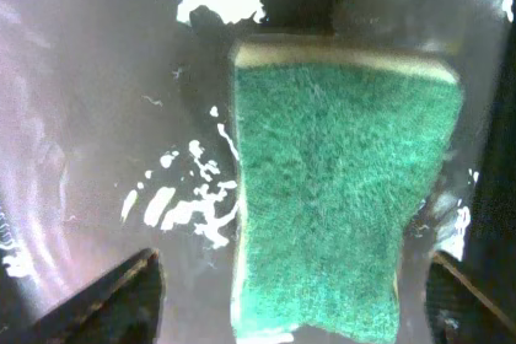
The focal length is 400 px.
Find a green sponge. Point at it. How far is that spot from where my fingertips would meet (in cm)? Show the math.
Where the fingertips would meet: pixel (291, 271), depth ≈ 9.5 cm
Green sponge: pixel (333, 145), depth ≈ 10.2 cm
Forward = object depth - fingertip depth = 10.2 - 9.5 = 0.7 cm
Right of the fingertips ≈ 1.1 cm
Down from the fingertips ≈ -3.0 cm
Straight-line distance = √(forward² + right² + down²) = √(0.7² + 1.1² + (-3.0)²) = 3.3 cm
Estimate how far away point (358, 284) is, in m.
0.120
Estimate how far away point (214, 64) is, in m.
0.122
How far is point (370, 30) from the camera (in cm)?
11.8
